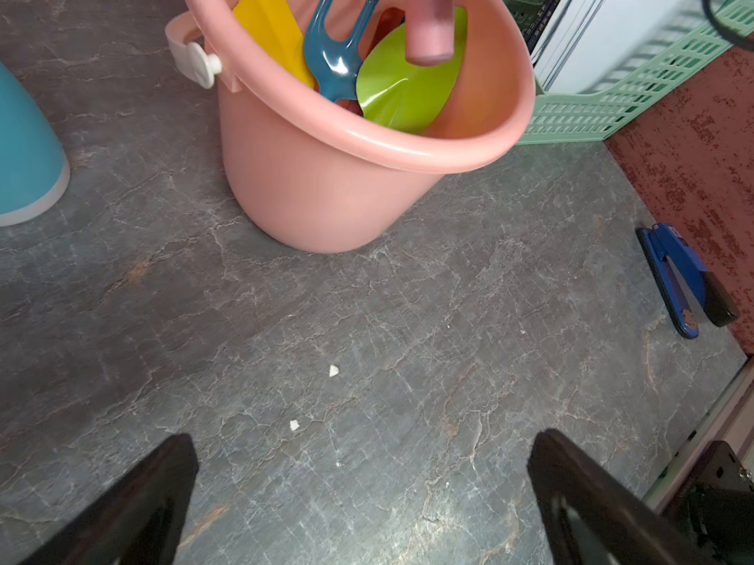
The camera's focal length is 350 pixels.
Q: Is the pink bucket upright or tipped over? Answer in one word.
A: Upright
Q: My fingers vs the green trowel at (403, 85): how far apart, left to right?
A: To line the gripper up with the green trowel at (403, 85), it needs to move 3.3 centimetres right.
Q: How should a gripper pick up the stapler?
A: Grasp it gently across its sides.
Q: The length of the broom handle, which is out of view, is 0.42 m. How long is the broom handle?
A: 0.42 m
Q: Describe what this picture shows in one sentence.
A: A pink bucket holding colourful plastic tools stands on a grey, marble-patterned surface, with a blue stapler and a green basket to the right and two dark gripper fingers at the bottom.
